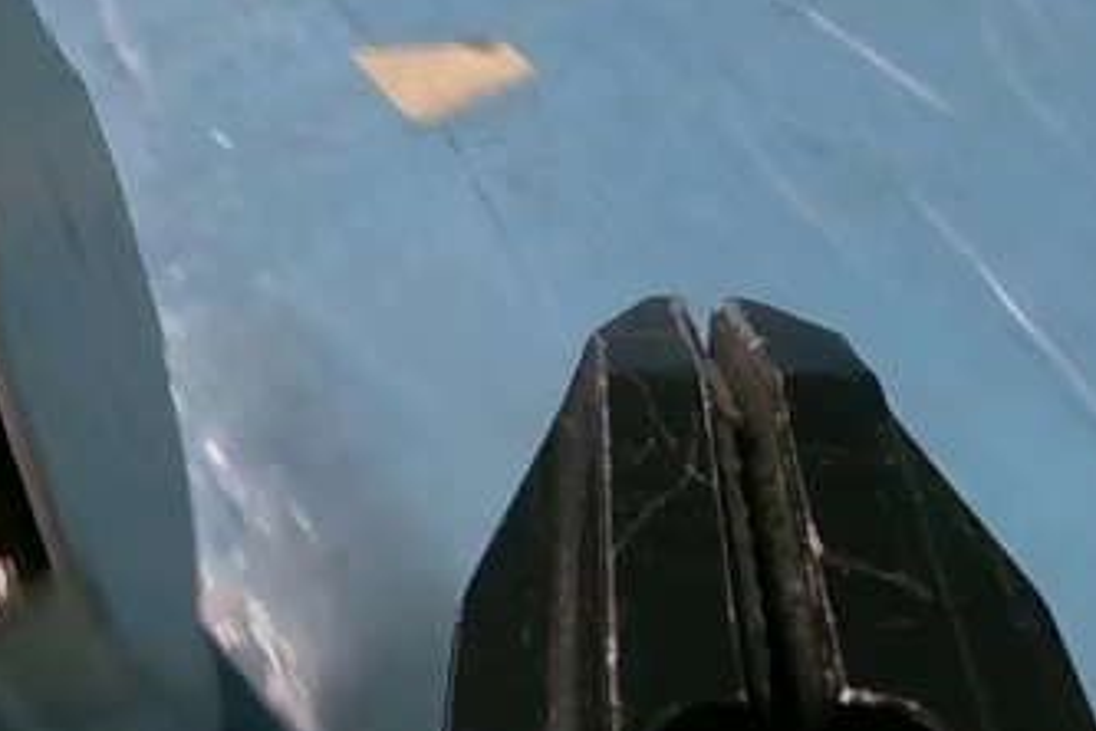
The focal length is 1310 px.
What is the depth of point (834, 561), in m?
0.07
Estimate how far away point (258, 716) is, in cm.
15.6
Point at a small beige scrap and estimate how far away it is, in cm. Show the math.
Position in the image: (432, 83)
Edge pixels: (376, 83), (518, 83)
Apparent span = 518 - 376 = 142 px
Actual span ≈ 2.7 cm
Depth = focal length × actual span / apparent span = 1310 × 2.7 / 142 = 24.9 cm
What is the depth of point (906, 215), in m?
0.19
